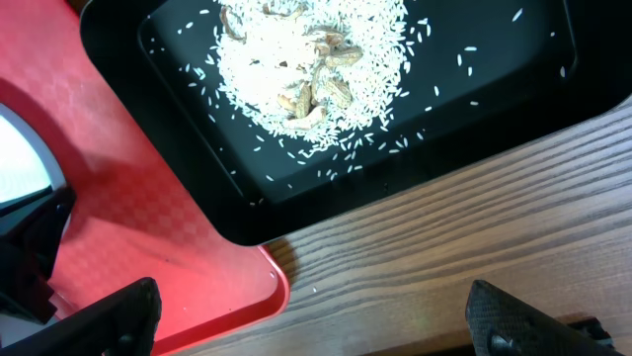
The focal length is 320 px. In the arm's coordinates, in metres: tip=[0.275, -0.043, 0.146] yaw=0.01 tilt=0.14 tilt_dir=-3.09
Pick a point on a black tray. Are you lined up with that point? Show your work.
Black tray: at (536, 102)
Spot straight below the gripper: (344, 136)
Gap right in the image ≈ 0.120 m
Gap up in the image ≈ 0.030 m
Image right, in the arm's axes = (cos(yaw), sin(yaw)) = (cos(0.01), sin(0.01)) = (1.000, 0.010)
Image up, in the arm's axes = (-sin(yaw), cos(yaw)) = (-0.010, 1.000)
Move = gap right × image right + gap up × image up = 0.120 × (1.000, 0.010) + 0.030 × (-0.010, 1.000) = (0.120, 0.031) m
New position = tip + move = (0.275, -0.043) + (0.120, 0.031) = (0.395, -0.012) m
Distance to move = √(0.120² + 0.031²) = 0.124 m
Lined up (within 0.02 m)? 0.124 ≥ 0.02, so no
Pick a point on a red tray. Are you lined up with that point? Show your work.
Red tray: at (141, 233)
Spot straight below the gripper: (344, 136)
Gap right in the image ≈ -0.193 m
Gap up in the image ≈ -0.109 m
Image right, in the arm's axes = (cos(yaw), sin(yaw)) = (cos(0.01), sin(0.01)) = (1.000, 0.010)
Image up, in the arm's axes = (-sin(yaw), cos(yaw)) = (-0.010, 1.000)
Move = gap right × image right + gap up × image up = -0.193 × (1.000, 0.010) + (-0.109) × (-0.010, 1.000) = (-0.192, -0.111) m
New position = tip + move = (0.275, -0.043) + (-0.192, -0.111) = (0.083, -0.154) m
Distance to move = √((-0.192)² + (-0.111)²) = 0.222 m
Lined up (within 0.02 m)? 0.222 ≥ 0.02, so no
